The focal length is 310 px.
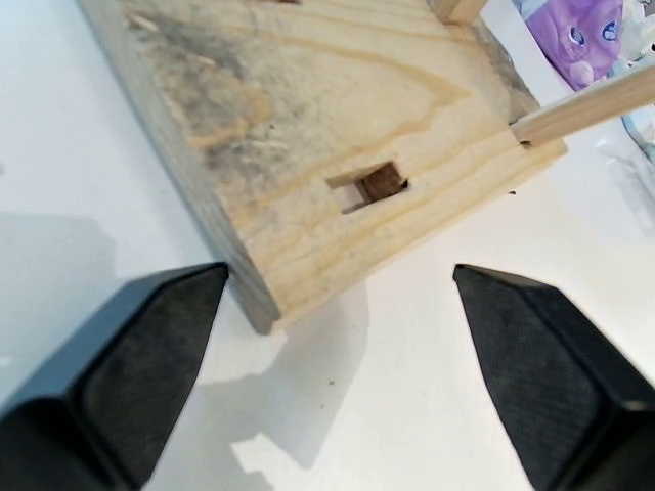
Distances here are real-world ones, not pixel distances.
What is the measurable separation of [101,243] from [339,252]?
6.8 cm

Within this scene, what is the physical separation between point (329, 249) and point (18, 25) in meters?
0.122

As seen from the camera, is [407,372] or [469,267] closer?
[469,267]

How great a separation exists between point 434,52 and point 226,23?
4.40 inches

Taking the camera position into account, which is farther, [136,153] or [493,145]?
[493,145]

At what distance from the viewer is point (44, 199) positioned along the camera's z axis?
8.4 cm

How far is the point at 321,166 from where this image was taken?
0.103m

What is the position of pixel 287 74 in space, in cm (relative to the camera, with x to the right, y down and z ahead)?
(-1.5, -6.5, 10.9)

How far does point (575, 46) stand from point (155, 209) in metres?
0.502

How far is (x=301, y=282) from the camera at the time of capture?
88 millimetres

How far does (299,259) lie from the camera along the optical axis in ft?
0.294

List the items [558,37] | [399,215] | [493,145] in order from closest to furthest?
[399,215] < [493,145] < [558,37]

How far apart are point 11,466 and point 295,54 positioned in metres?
0.130

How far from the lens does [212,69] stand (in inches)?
3.75

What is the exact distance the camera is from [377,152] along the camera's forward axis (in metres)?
0.118

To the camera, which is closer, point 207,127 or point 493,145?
point 207,127

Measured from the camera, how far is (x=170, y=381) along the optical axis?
0.068m

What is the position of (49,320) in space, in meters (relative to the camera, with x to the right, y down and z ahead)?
(-0.071, 0.015, 0.078)

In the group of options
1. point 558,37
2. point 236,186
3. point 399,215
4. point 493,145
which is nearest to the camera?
point 236,186

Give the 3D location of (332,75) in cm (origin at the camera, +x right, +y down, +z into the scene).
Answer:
(0.0, -7.2, 12.0)

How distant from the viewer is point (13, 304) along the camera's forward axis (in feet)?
0.245

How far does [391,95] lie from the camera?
134 millimetres

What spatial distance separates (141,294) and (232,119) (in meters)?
0.058
